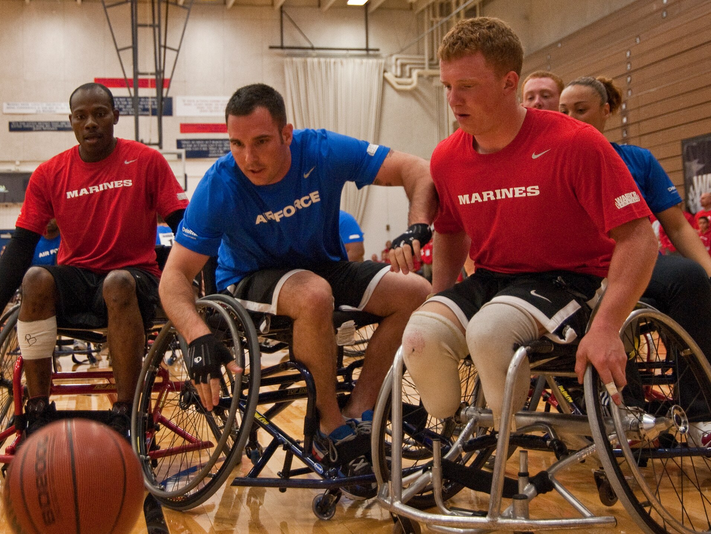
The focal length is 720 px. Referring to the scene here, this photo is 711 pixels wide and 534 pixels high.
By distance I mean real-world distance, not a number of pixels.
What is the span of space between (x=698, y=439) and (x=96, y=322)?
206cm

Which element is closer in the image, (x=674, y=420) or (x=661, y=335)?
(x=674, y=420)

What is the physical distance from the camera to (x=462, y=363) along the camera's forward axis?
75.3 inches

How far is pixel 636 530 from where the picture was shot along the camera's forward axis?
197cm

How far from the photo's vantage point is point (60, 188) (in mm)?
2996

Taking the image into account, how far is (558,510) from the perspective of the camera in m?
2.14

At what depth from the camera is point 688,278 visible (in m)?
2.29

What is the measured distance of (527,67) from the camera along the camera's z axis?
12952mm

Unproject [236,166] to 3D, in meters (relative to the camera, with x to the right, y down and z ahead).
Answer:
(-0.39, -0.32, 2.33)

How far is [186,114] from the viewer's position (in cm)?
1465

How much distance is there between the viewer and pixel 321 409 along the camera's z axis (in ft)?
6.87

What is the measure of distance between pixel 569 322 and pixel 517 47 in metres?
0.70

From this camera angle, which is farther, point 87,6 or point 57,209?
point 87,6

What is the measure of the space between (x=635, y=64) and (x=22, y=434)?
9.57 metres

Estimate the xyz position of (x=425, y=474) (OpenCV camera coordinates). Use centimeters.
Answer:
(17, 51, 177)

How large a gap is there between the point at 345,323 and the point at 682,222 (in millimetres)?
1306

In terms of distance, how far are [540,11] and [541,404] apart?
10.4 meters

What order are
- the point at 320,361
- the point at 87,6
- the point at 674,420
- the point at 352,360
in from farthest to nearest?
the point at 87,6
the point at 352,360
the point at 320,361
the point at 674,420

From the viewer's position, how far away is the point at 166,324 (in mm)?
2320

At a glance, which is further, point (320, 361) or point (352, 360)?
point (352, 360)

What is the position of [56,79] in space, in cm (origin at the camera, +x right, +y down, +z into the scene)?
(-594, -373, 1426)

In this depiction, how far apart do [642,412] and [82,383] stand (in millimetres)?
4691

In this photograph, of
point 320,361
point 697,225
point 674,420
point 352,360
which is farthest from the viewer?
point 697,225
